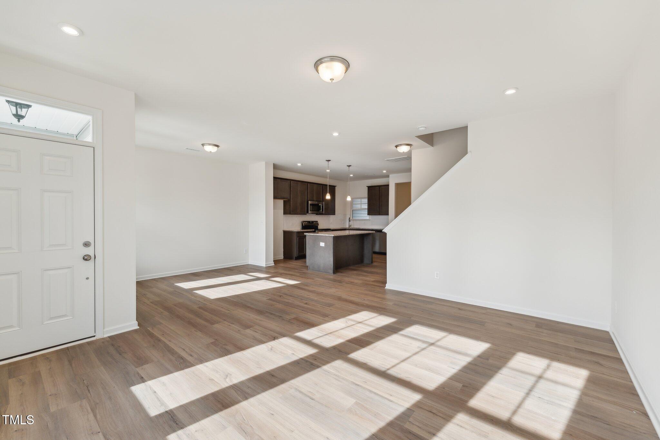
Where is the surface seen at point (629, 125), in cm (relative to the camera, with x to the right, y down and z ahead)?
(274, -86, 254)

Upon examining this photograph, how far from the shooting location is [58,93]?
2770 millimetres

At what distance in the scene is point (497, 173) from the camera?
394 cm

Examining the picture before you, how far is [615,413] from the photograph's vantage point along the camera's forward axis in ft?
6.14

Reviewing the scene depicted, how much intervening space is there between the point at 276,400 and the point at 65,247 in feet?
8.76

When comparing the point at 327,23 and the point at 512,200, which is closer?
the point at 327,23

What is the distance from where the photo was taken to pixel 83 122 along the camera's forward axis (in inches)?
118

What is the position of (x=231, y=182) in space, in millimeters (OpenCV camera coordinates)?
(-2602, -979, 7340)

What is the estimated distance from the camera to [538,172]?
3.64m

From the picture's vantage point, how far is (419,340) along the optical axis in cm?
296

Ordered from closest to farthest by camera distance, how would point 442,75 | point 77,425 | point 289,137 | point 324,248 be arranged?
point 77,425, point 442,75, point 289,137, point 324,248

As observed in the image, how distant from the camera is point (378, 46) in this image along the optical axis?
235 cm

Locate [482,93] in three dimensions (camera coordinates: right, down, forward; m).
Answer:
(1.77, -1.47, 3.23)

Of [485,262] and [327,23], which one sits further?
[485,262]

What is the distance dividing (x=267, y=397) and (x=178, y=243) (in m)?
5.33

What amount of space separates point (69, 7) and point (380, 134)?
3976 millimetres

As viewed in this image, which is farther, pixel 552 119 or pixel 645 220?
pixel 552 119

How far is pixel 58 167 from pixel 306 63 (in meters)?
2.67

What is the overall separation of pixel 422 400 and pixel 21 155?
4068 millimetres

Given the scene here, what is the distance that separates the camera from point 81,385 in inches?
86.3

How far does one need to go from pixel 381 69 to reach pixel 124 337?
3.92 metres

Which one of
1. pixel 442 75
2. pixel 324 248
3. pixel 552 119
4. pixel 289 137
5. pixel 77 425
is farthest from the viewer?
pixel 324 248

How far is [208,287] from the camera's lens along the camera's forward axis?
523cm
